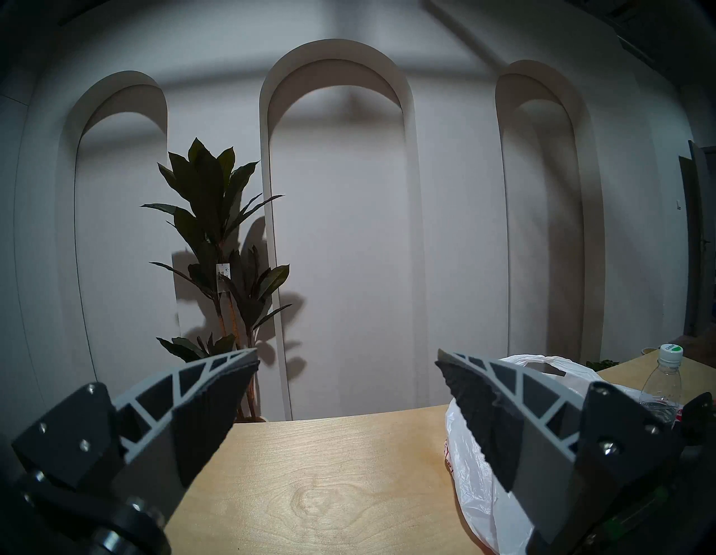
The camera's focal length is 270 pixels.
Operator: Estimate how far from the lens the spot at (282,133) is.
A: 0.8 meters
B: 1.5 meters
Robot: B
Operator: Estimate how far from the lens the spot at (331,169) is.
A: 3.0 meters
B: 5.7 meters
C: 1.5 meters
Robot: C
Operator: Estimate how far from the lens the spot at (327,364) is.
A: 2.4 meters
B: 3.4 meters
C: 1.6 meters
Robot: C
Operator: Estimate how far from the lens the spot at (456,63) is.
A: 0.9 meters
B: 1.4 meters
C: 0.6 meters
D: 0.4 meters
Robot: B
Operator: Estimate how far from the lens the spot at (263,96) is.
A: 1.3 meters
B: 0.8 meters
Robot: A
Operator: Estimate how far from the lens the spot at (527,198) is.
A: 1.7 meters
B: 0.8 meters
Robot: A
